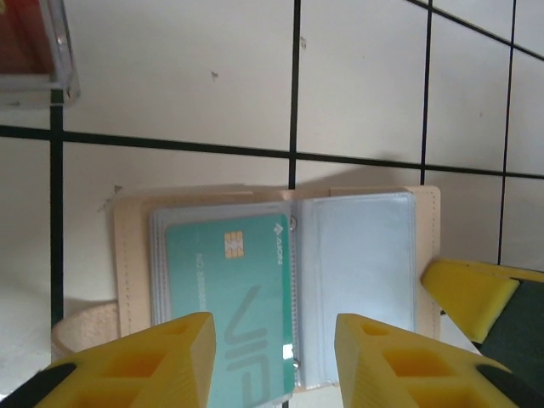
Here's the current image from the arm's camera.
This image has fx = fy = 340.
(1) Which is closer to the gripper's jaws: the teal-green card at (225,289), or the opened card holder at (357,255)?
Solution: teal-green card
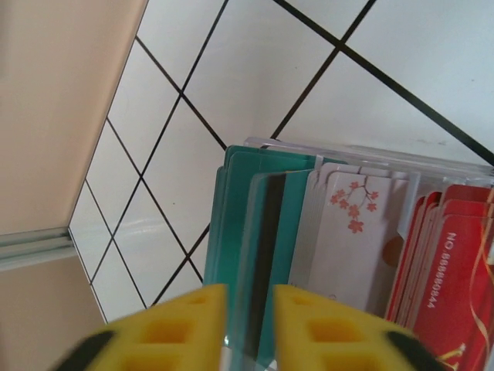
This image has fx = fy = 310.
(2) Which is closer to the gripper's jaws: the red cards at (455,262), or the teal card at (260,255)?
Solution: teal card
